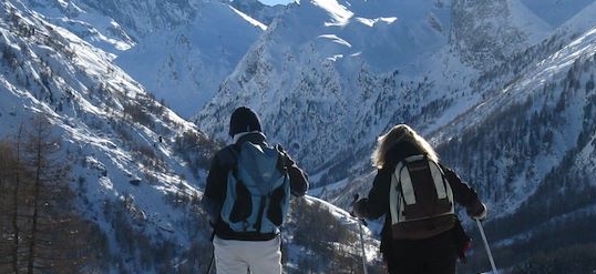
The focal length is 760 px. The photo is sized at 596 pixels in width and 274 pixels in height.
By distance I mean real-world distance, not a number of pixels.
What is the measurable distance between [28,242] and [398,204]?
2355 cm

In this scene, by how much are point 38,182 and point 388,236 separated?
917 inches

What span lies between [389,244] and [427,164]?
0.89 metres

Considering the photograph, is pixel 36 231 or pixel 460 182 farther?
pixel 36 231

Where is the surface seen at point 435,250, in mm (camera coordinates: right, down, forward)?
(1348, 1110, 7527)

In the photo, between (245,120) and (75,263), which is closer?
(245,120)

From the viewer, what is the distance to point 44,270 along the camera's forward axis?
28.6 metres

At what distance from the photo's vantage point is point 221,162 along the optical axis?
684 cm

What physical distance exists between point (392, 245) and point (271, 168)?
5.28 feet

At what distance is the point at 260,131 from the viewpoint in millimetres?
7207

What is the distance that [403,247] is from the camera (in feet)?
24.9

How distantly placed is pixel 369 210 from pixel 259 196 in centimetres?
151

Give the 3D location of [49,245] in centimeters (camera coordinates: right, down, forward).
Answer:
(-953, 417, 2848)

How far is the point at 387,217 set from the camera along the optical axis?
7.90 meters

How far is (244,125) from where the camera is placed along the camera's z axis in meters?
7.19

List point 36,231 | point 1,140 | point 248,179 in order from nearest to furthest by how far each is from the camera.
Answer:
point 248,179
point 36,231
point 1,140

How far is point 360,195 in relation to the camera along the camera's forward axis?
341 inches

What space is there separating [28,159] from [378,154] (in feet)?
76.9

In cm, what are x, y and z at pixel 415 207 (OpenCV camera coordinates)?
(113, 68, 739)

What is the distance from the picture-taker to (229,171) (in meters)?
6.89

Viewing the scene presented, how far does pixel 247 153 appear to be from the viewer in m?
6.87

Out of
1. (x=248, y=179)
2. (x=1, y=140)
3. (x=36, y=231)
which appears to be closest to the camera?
(x=248, y=179)

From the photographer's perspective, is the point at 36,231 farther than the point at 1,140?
No
